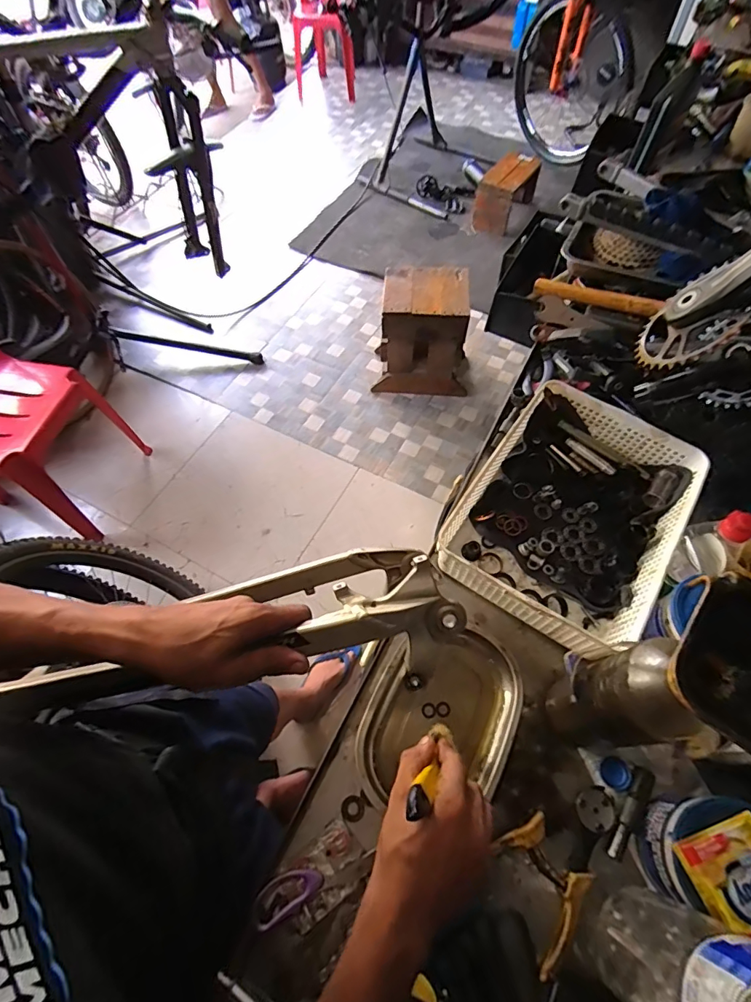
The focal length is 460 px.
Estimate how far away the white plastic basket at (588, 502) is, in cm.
61.9
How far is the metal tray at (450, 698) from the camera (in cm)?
52.9
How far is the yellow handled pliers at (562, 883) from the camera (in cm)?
45.5
